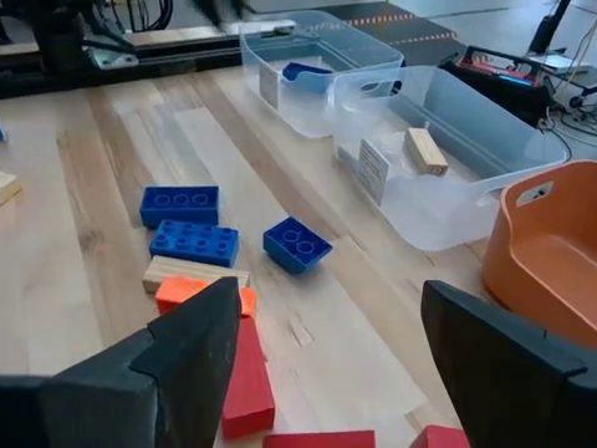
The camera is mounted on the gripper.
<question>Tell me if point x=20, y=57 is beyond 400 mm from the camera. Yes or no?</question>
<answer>yes</answer>
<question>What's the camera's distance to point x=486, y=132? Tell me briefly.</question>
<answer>From the lens, point x=486, y=132 is about 419 mm away.</answer>
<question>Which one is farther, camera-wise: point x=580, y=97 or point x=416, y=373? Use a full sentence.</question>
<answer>Out of point x=580, y=97 and point x=416, y=373, the one further from the camera is point x=580, y=97.</answer>
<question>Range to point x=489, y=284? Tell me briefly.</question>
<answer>The picture puts point x=489, y=284 at a depth of 324 mm.</answer>
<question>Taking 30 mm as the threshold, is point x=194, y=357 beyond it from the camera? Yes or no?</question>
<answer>yes</answer>
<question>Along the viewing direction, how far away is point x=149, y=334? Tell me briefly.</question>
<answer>The camera is separated from point x=149, y=334 by 72 mm.</answer>
